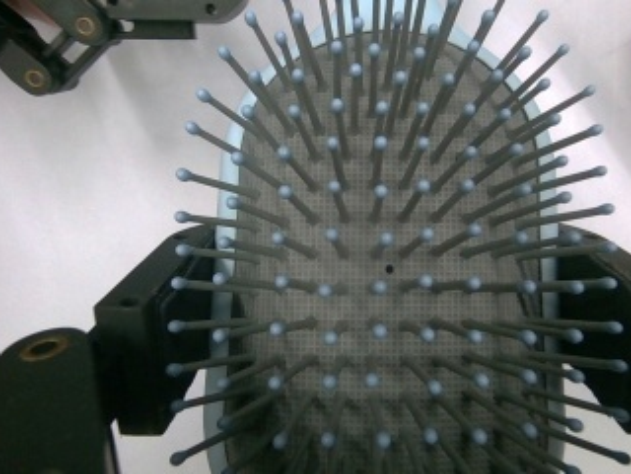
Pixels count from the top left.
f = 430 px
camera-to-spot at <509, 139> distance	8 centimeters.
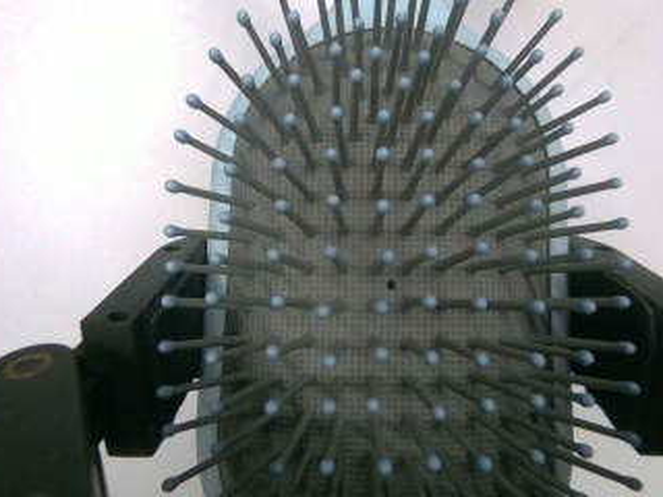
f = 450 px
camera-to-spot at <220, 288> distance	8 centimeters.
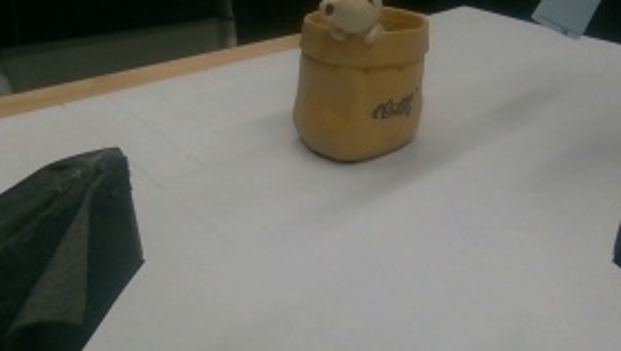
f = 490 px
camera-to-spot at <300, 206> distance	26 centimeters.
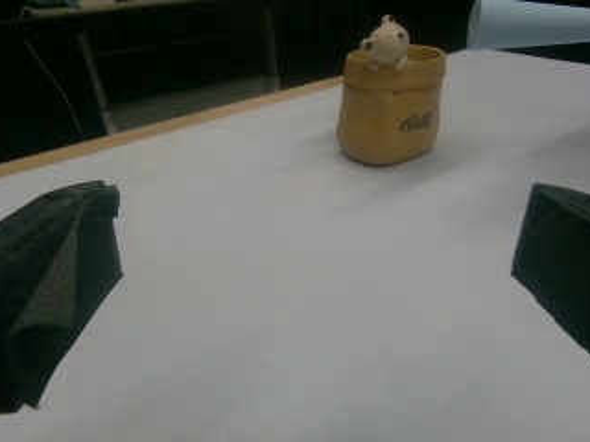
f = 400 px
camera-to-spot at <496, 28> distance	23 centimeters.
